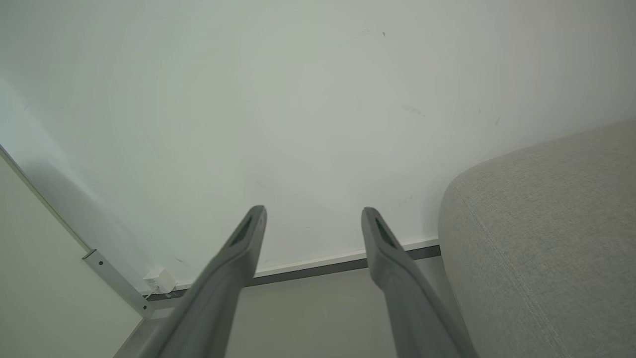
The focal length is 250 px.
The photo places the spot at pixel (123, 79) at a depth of 59.3 cm.
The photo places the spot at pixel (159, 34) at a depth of 52.6 cm.
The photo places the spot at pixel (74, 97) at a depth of 64.2 cm.
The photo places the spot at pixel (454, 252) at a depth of 38.5 cm.
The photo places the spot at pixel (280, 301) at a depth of 80.4 cm.
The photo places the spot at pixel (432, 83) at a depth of 48.8 cm.
